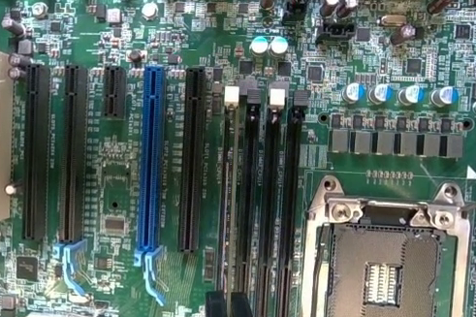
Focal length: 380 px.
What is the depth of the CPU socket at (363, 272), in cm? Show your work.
Actual span ~ 7.8 cm
Endpoints: (302, 268), (466, 281)
Span in the image = sqrt((466 - 302)**2 + (281 - 268)**2) = 165 px
Distance = focal length * actual span / span in the image = 380 * 7.8 / 165 = 18.0 cm
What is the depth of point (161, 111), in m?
0.189
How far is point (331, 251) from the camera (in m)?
0.187
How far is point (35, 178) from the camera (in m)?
0.195
